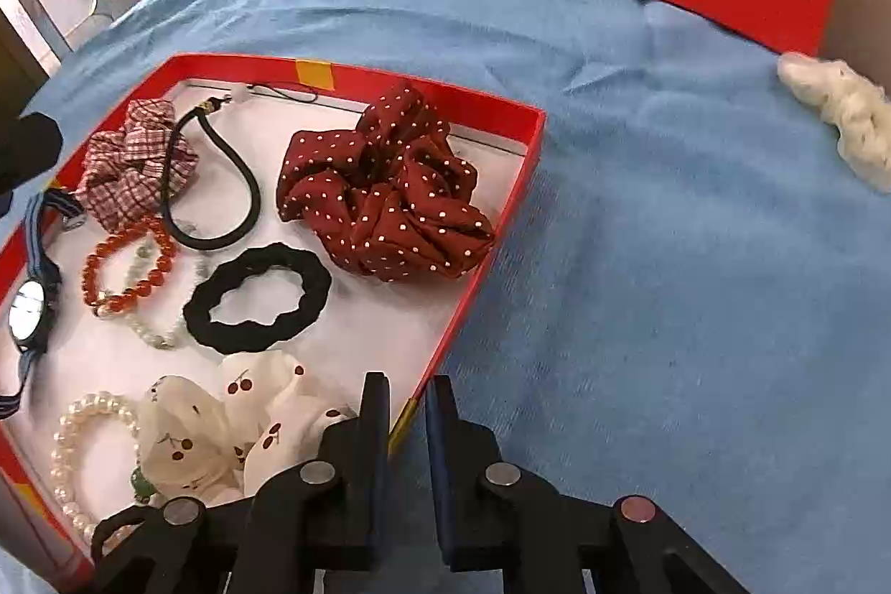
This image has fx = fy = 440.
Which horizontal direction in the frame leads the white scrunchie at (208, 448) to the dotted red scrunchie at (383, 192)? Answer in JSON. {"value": "right"}
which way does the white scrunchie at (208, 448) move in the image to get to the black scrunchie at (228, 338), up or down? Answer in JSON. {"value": "up"}
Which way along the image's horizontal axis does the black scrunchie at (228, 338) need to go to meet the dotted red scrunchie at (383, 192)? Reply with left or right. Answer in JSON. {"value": "right"}
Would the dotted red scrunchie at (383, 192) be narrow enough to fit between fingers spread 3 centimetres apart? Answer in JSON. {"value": false}
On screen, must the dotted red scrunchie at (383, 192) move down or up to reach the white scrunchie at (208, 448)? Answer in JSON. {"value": "down"}
